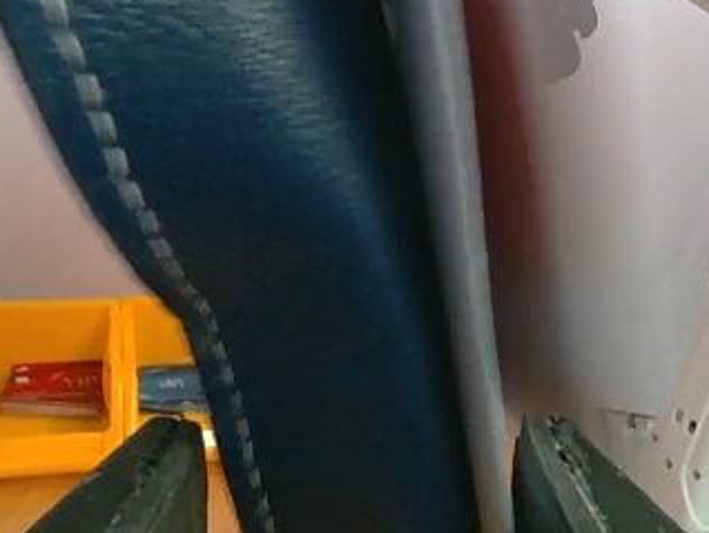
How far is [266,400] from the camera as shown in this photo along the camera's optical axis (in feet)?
0.29

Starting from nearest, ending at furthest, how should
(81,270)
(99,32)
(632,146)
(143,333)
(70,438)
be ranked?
(99,32) < (70,438) < (632,146) < (143,333) < (81,270)

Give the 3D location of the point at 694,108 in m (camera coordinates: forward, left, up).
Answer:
(0.749, -0.297, 0.138)

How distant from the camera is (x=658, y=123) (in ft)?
2.49

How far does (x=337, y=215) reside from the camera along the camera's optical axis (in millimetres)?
80

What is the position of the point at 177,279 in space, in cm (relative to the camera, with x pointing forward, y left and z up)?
(8.0, 1.6, -0.1)

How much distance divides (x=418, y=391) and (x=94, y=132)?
40 mm

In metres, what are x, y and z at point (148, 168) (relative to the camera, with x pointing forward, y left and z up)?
(0.074, 0.018, 0.008)

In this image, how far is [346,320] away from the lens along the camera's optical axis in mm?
85

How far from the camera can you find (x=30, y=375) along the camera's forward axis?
2.699ft

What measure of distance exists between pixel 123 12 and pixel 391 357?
0.135ft

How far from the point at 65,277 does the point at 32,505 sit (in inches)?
10.91

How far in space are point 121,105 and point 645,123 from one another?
74.9 cm

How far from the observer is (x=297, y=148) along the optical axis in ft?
0.25

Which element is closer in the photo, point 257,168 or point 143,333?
point 257,168

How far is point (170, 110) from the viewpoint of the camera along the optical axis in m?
0.07

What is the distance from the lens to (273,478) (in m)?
0.09

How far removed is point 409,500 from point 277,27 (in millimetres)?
50

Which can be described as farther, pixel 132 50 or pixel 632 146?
pixel 632 146

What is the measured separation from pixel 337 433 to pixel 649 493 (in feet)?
1.63

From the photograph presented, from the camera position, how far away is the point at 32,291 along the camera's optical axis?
92.3 cm

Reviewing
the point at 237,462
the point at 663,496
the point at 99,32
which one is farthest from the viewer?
the point at 663,496

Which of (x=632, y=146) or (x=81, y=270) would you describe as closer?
(x=632, y=146)
